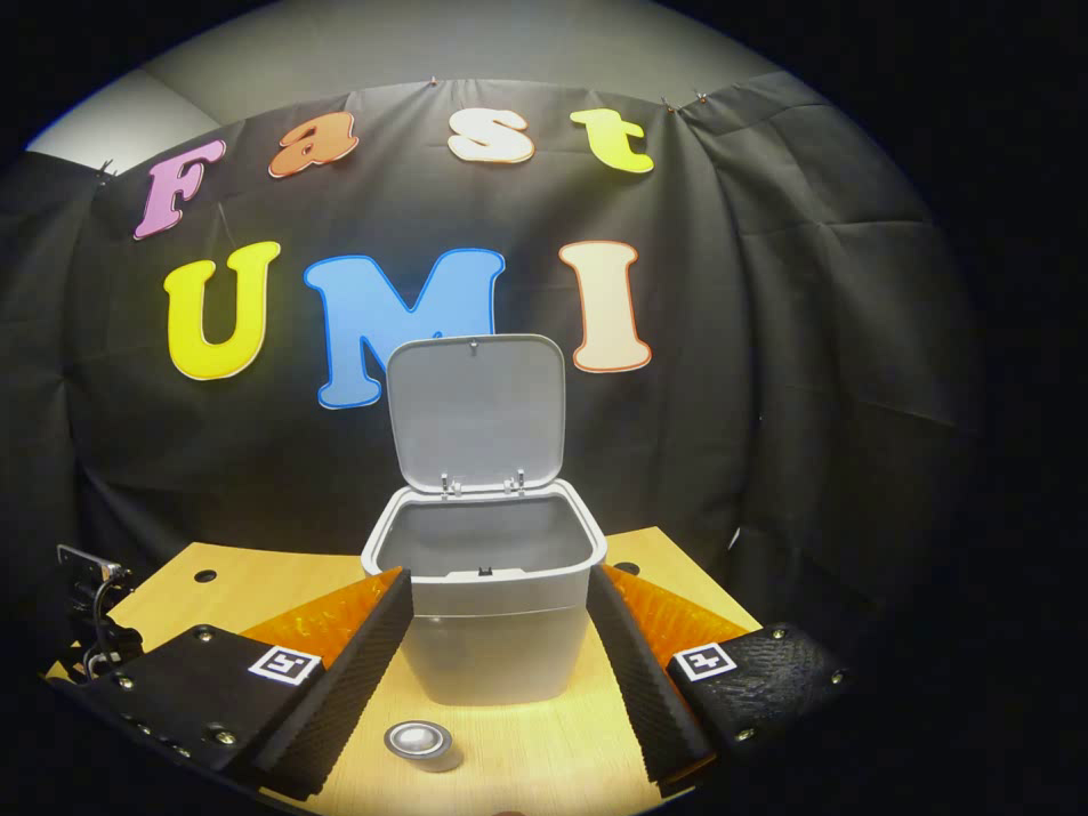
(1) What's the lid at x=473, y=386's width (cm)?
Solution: 19.4
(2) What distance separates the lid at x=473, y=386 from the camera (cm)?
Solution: 39.4
